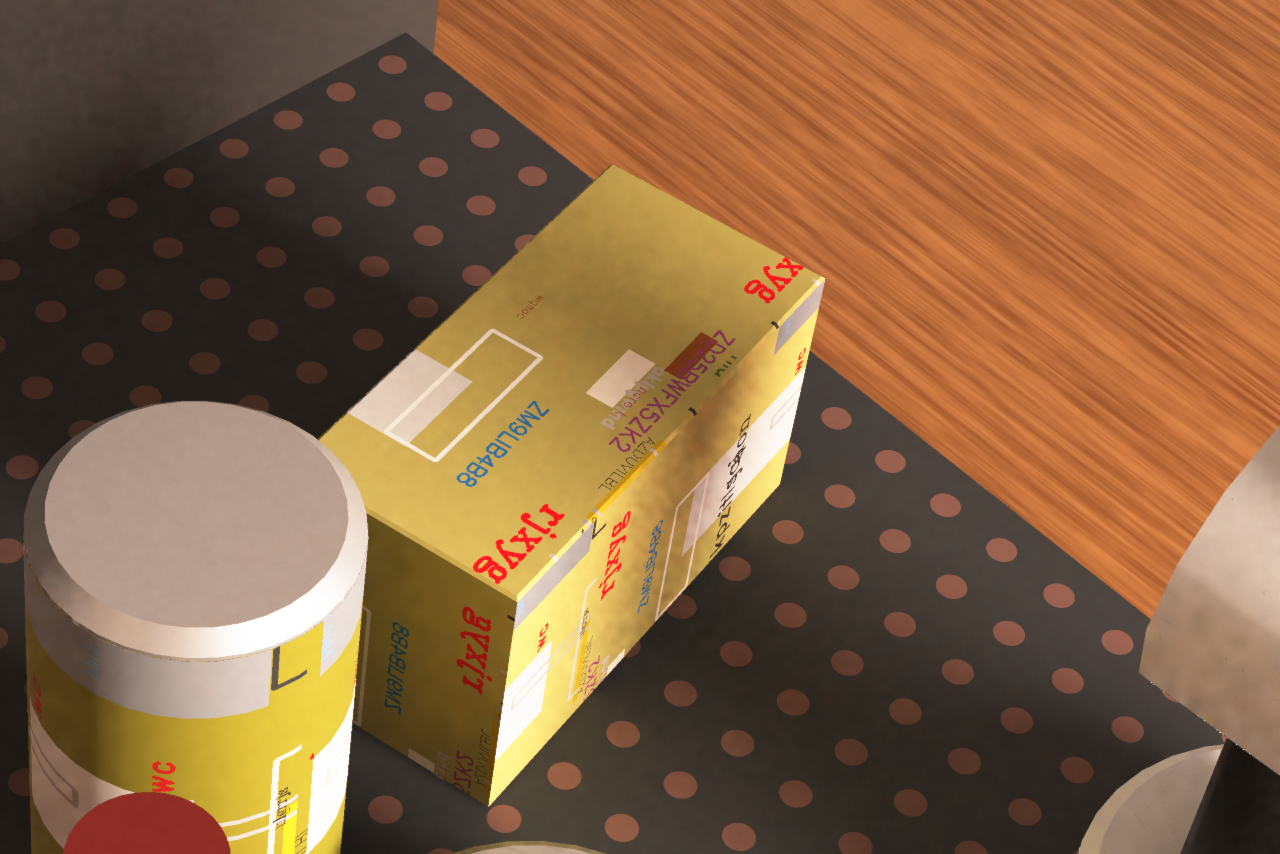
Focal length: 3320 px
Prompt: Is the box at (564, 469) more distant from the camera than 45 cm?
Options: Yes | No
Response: Yes

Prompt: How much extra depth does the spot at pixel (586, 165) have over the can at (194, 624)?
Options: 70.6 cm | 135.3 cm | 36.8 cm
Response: 135.3 cm

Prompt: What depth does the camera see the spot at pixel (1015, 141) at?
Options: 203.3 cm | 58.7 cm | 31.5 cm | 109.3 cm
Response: 203.3 cm

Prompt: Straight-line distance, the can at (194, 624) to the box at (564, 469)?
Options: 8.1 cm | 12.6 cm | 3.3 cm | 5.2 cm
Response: 12.6 cm

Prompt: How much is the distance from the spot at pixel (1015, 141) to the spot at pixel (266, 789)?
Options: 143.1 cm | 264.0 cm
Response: 143.1 cm

